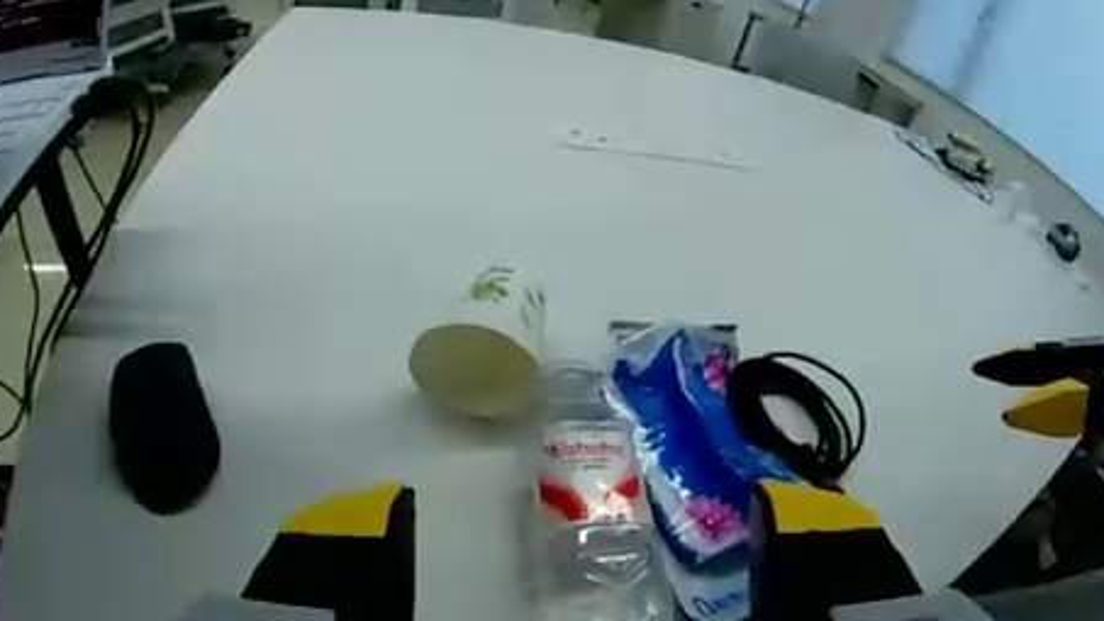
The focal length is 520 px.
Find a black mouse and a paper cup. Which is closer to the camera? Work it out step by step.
Black mouse: pixel (159, 415), depth ≈ 19.2 cm
Paper cup: pixel (474, 361), depth ≈ 26.0 cm
Depths: 19.2 < 26.0
Answer: black mouse
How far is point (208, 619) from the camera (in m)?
0.05
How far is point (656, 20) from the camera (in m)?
3.25
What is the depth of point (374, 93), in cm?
59.1
